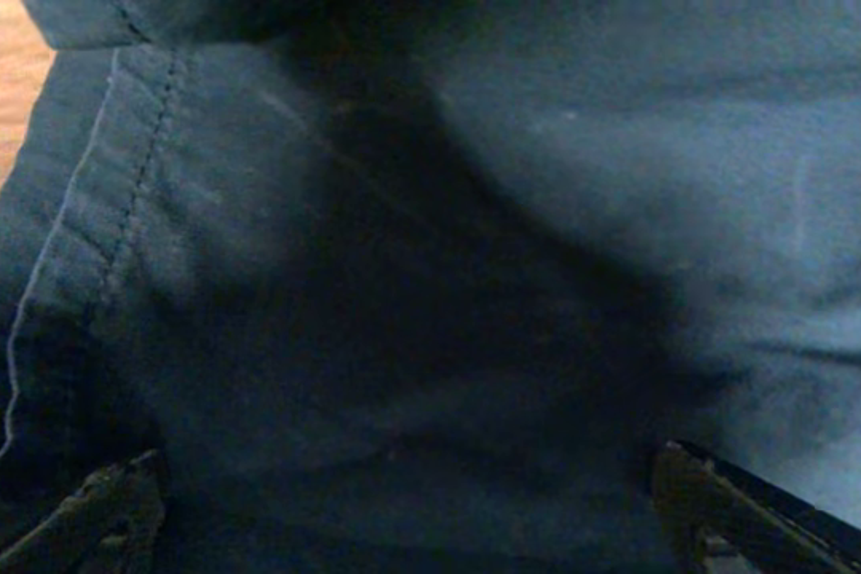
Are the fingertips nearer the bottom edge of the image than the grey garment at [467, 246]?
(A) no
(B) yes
B
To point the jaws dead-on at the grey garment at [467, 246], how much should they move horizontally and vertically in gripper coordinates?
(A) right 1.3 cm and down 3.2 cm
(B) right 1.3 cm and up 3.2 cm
B
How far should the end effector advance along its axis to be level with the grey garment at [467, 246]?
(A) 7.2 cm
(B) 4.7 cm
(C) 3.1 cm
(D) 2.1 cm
C
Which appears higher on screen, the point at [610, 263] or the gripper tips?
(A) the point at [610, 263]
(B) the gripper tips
A
